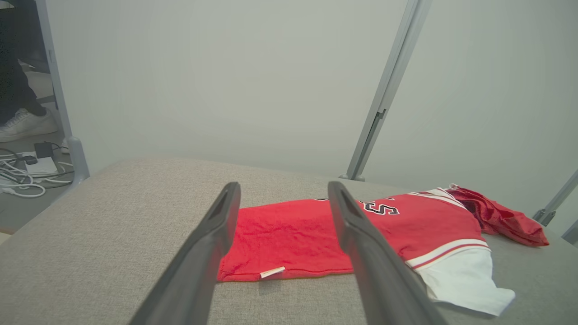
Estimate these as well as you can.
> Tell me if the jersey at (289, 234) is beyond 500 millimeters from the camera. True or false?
False
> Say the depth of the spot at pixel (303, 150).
78.9 centimeters
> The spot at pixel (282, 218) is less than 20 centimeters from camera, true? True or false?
False
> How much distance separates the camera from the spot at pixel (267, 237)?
27.9 centimeters
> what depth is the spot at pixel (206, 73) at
65.3 centimeters
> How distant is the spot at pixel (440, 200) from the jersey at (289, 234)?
27.9 centimeters
